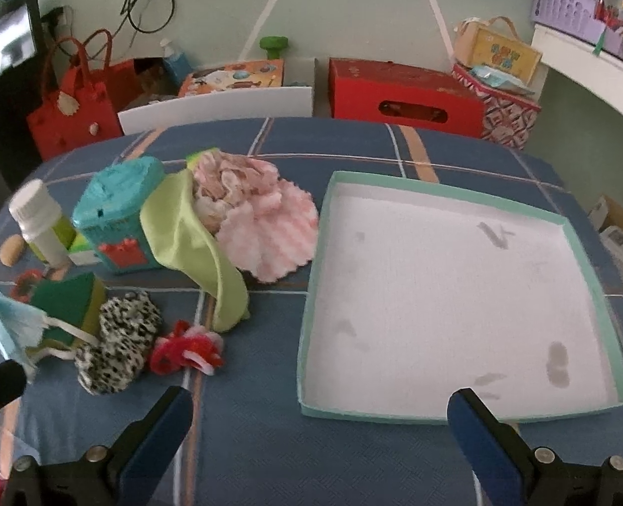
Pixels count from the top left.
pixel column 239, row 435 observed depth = 169 millimeters
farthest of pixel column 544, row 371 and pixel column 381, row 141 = pixel column 381, row 141
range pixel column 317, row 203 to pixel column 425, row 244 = 119 millimeters
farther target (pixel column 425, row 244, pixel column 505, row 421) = pixel column 425, row 244
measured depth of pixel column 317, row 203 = 322 millimeters
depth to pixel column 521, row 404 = 174 millimeters
